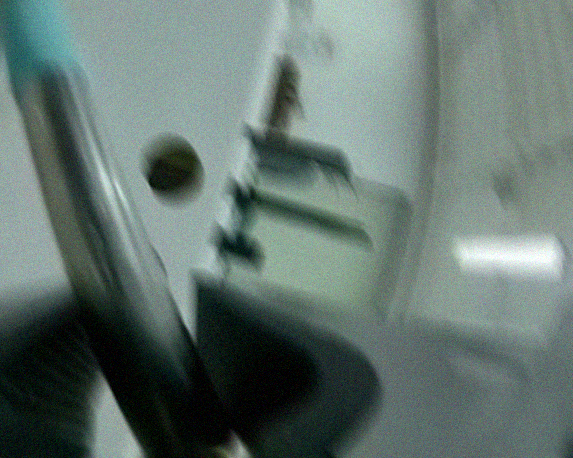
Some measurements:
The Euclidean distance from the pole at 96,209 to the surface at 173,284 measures 0.47 metres.
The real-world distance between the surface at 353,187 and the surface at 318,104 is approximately 1.16 metres.
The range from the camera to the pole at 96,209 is 0.08 metres.
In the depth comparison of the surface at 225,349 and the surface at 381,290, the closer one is the surface at 225,349.
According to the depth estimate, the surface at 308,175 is 3.63 metres from the camera.
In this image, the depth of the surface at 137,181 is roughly 0.50 metres.
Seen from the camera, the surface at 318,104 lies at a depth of 3.89 metres.
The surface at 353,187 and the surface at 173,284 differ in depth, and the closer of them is the surface at 173,284.
